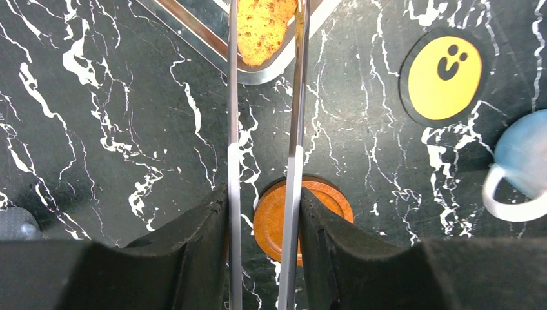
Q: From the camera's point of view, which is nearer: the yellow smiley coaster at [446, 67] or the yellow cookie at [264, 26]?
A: yellow cookie
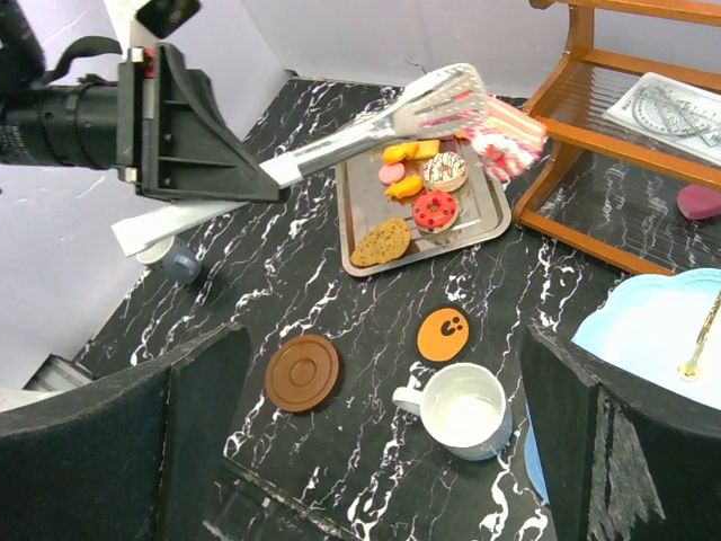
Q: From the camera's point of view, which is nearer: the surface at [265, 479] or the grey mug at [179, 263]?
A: surface at [265, 479]
